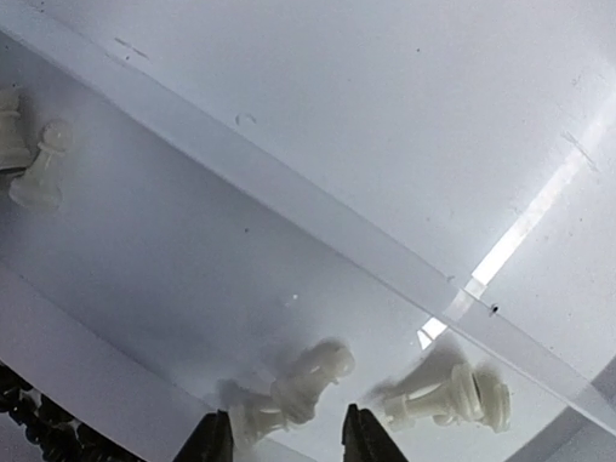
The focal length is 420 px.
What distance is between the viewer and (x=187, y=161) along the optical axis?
100 millimetres

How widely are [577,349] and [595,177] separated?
5.7 cm

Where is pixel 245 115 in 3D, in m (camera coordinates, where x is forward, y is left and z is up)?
(0.096, 0.015, 0.027)

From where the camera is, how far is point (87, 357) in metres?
0.111

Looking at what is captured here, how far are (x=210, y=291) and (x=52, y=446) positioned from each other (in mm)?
100

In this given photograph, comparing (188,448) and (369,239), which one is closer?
(188,448)

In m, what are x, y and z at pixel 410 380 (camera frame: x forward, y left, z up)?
(0.119, -0.031, -0.045)

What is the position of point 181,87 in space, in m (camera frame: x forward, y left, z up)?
(0.094, 0.031, 0.035)

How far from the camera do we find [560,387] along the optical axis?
110 millimetres

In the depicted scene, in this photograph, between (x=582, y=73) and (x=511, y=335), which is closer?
(x=582, y=73)

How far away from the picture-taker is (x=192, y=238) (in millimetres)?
107

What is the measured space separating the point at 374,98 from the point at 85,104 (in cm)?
7.5

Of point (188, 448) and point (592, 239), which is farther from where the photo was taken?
point (592, 239)

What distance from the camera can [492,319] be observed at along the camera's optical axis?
11.0 cm

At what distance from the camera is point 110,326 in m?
0.119

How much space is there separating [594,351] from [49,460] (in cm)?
20.4

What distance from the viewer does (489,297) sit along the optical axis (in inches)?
4.30

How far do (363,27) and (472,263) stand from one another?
6.6cm

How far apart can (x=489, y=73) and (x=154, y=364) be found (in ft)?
0.417

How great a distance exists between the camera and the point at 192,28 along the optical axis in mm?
89

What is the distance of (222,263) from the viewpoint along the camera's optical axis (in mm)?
109
